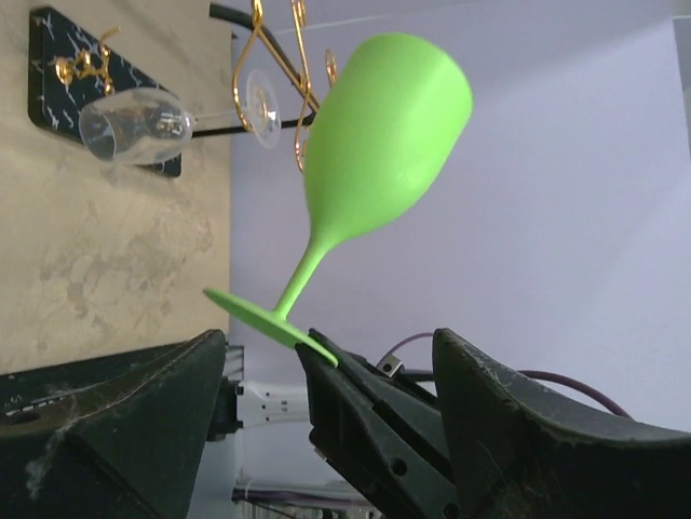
The point at column 150, row 144 — depth?
Answer:
40.7 cm
Between the point at column 603, row 115 and the point at column 332, row 203, how far is it?
Answer:
83.6 cm
What's the range from the camera to the point at column 406, row 403?
Answer:
22.2 cm
Is the point at column 516, row 340 nearer the camera than the point at column 332, row 203 is?
Answer:
no
Measure the point at column 620, row 230 to the point at column 516, row 340, straight line.
Answer:
28.7 cm
